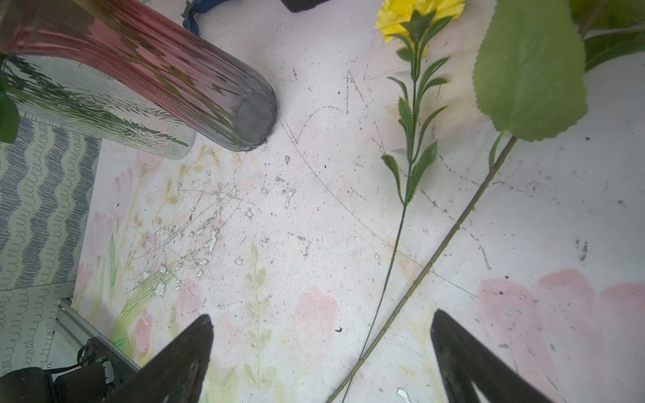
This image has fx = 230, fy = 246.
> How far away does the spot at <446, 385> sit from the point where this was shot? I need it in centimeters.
about 8.6 cm
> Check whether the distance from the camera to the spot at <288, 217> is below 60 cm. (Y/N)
Y
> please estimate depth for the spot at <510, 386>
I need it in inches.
about 2.3 in
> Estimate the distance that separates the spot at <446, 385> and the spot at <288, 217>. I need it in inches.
about 8.6 in
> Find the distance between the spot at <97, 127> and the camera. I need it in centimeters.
about 29.3 cm
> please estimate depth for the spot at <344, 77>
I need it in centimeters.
about 26.8 cm
